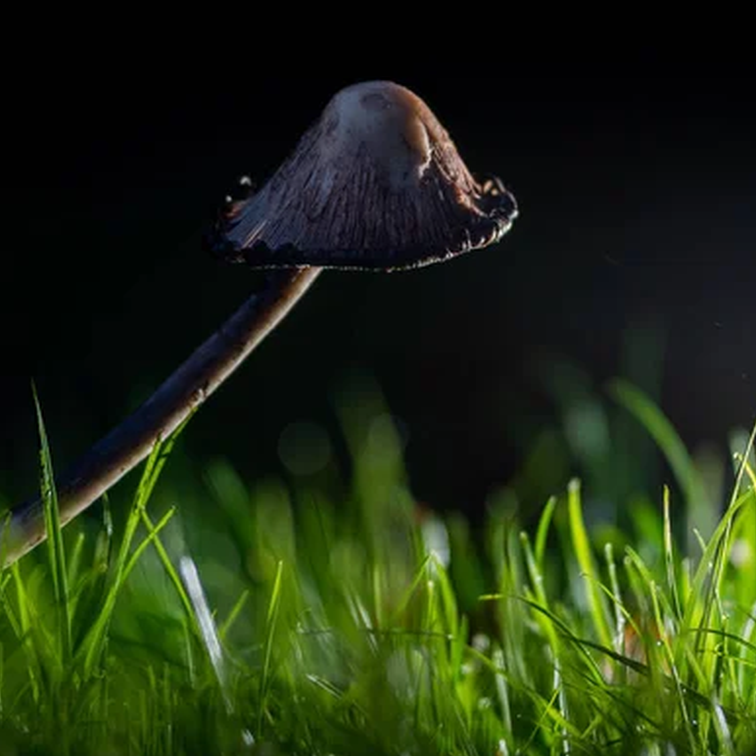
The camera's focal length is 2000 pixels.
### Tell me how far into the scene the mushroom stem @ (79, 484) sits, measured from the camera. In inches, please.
10.8

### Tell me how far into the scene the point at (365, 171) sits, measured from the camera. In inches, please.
10.6

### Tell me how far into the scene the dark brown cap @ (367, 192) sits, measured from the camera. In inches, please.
10.5

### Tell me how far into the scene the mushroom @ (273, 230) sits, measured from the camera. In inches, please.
10.6

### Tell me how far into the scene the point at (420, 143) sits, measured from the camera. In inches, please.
10.7

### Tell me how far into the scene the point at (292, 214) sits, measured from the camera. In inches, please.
10.7

